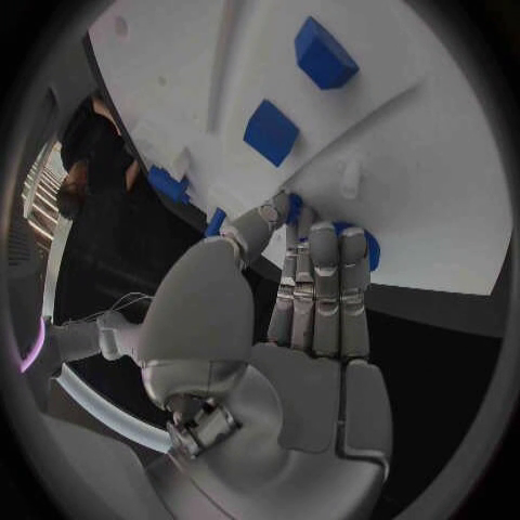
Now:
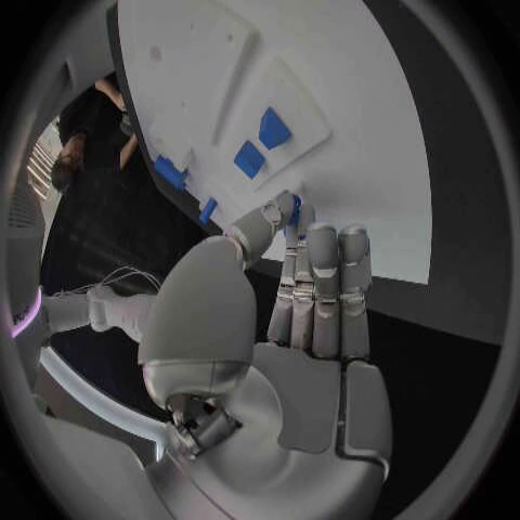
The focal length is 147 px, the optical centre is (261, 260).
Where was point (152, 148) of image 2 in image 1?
[144, 159]
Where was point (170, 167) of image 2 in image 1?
[167, 177]
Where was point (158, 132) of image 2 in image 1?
[145, 136]
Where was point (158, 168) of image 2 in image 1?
[155, 181]
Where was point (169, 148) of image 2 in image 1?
[162, 154]
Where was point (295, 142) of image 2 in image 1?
[360, 86]
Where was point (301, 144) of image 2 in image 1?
[371, 92]
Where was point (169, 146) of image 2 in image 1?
[160, 151]
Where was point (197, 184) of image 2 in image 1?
[201, 194]
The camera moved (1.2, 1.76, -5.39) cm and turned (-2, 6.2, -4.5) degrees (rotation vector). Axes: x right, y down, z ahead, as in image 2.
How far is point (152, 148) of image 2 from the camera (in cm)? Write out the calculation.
Match in image 1: (144, 159)
Lens distortion: too large to triangulate
Depth ≈ 22.8 cm
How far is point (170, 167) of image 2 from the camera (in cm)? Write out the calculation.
Match in image 1: (167, 177)
Lens distortion: too large to triangulate
Depth ≈ 21.5 cm
